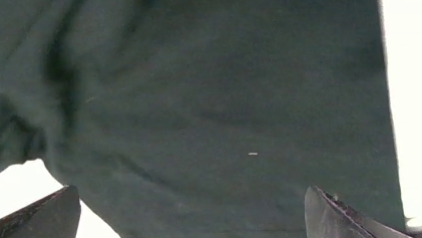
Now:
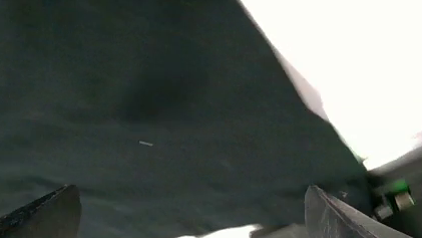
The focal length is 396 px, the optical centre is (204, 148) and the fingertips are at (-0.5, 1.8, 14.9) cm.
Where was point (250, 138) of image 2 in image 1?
[333, 173]
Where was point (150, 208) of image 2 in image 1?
[209, 213]
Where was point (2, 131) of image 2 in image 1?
[124, 105]
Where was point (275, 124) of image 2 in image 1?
[358, 167]
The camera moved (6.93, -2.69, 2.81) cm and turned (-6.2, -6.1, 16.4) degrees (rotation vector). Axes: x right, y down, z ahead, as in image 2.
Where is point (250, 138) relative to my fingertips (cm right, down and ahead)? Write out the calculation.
Match in image 1: (333, 173)
Lens distortion: small
Without the rotation = (333, 173) rotated by (6.2, 6.1, -16.4) degrees = (377, 85)
Shift in x = 377 - 250 = 127 px
Pixels from centre = 377 - 204 = 173 px
Depth = (focal length · move right - pixels from centre · move ahead) / shift = (396 · 6.93 - 173 · 2.81) / 127 = (2744.28 - 486.13) / 127 = 2258.15 / 127 = 17.8 cm
Right of the camera = (x - centre x) · depth / focal length = (250 - 204) · 17.8 / 396 = 2.1 cm
Down from the camera = (y - centre y) · depth / focal length = (138 - 148) · 17.8 / 396 = -0.4 cm
Offset = (right, down, depth) - fingertips = (2.1, -0.4, 17.8) - (-0.5, 1.8, 14.9) = (2.6, -2.2, 2.9) cm
Between the fingers? no
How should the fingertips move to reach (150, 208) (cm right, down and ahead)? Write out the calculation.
Match in image 1: (209, 213)
Lens distortion: small
Without the rotation = (209, 213) rotated by (6.2, 6.1, -16.4) degrees = (263, 160)
Shift in x = 263 - 150 = 113 px
Pixels from centre = 263 - 204 = 59 px
Depth = (focal length · move right - pixels from centre · move ahead) / shift = (396 · 6.93 - 59 · 2.81) / 113 = (2744.28 - 165.79) / 113 = 2578.49 / 113 = 22.8 cm
Right of the camera = (x - centre x) · depth / focal length = (150 - 204) · 22.8 / 396 = -3.1 cm
Down from the camera = (y - centre y) · depth / focal length = (208 - 148) · 22.8 / 396 = 3.5 cm
Offset = (right, down, depth) - fingertips = (-3.1, 3.5, 22.8) - (-0.5, 1.8, 14.9) = (-2.6, 1.7, 7.9) cm
Between the fingers? no
